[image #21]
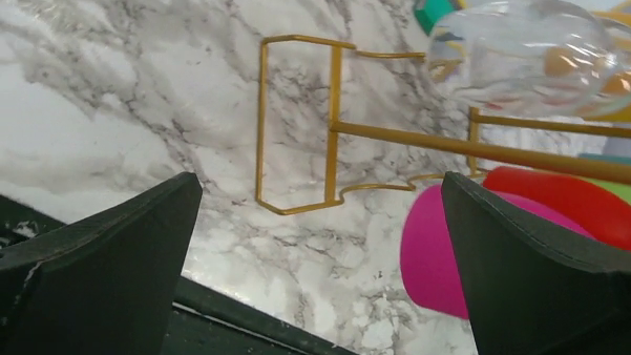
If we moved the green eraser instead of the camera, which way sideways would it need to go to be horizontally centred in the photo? Left
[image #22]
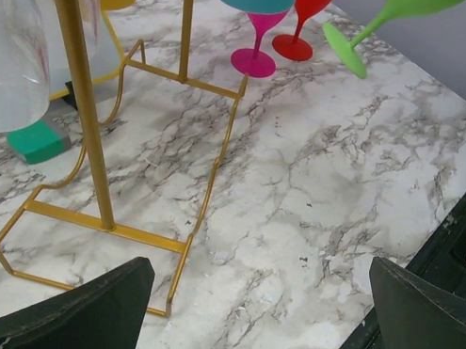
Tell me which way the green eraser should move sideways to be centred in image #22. Right
